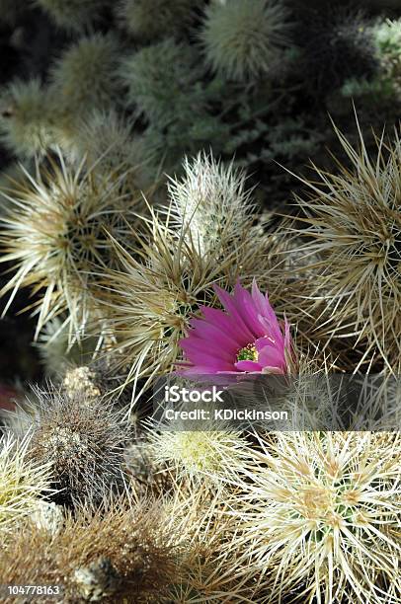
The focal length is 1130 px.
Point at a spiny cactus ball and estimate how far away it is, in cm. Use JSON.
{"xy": [79, 444], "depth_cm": 69.6}
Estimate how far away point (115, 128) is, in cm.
88.3
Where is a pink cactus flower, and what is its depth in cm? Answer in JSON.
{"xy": [237, 337], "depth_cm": 67.9}
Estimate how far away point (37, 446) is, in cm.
70.1
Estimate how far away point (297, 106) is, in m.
0.93
